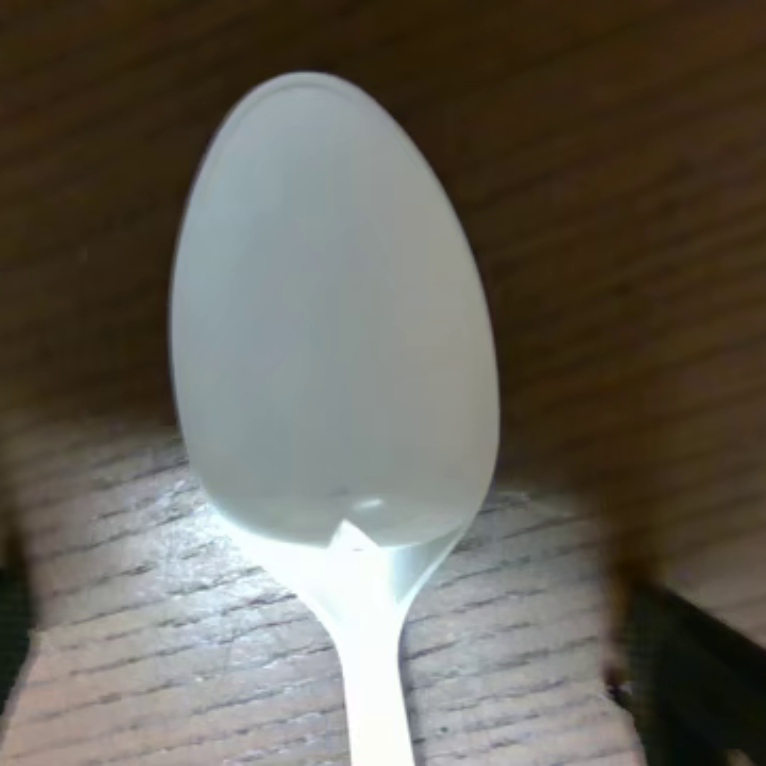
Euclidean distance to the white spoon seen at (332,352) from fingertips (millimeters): 40
